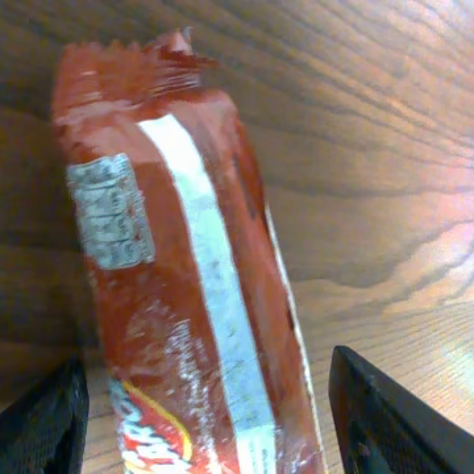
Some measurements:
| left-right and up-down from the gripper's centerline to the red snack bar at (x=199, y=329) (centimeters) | 0.1 right; 2.4 up |
